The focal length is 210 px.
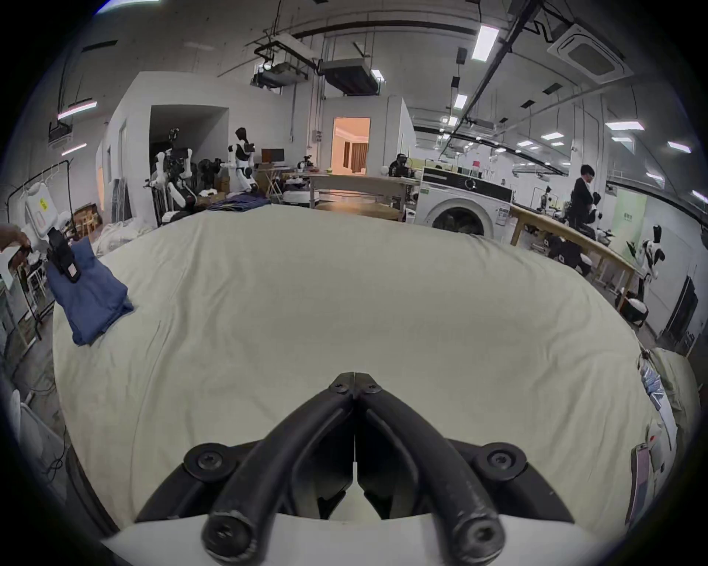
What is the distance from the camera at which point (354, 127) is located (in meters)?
5.314

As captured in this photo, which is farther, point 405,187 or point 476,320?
point 405,187

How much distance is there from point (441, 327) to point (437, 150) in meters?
8.306

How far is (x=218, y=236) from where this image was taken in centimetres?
55.3

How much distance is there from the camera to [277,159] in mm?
4580

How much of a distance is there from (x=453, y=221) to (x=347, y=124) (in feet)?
20.293

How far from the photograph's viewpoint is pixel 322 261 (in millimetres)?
454

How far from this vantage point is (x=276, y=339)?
0.251 metres

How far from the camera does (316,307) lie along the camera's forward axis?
0.315 meters

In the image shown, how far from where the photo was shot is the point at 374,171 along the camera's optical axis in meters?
5.516

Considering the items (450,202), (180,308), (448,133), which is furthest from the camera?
(448,133)

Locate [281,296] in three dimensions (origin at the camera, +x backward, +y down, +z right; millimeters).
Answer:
(-331, 21, -119)

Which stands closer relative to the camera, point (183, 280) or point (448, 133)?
point (183, 280)

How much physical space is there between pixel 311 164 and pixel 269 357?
13.086 ft

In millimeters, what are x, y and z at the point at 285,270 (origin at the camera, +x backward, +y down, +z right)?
(-408, -26, -138)

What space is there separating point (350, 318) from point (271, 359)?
12.4 cm

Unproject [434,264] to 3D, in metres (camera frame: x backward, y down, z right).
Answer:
(-0.496, -0.048, 0.202)

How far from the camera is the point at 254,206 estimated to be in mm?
907

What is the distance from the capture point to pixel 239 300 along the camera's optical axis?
0.309 meters

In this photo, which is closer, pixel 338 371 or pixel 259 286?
pixel 338 371

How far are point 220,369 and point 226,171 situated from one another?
5.302m

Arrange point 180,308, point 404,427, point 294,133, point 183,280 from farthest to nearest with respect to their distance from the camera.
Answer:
point 294,133 → point 183,280 → point 180,308 → point 404,427

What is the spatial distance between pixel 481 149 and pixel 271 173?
6987mm
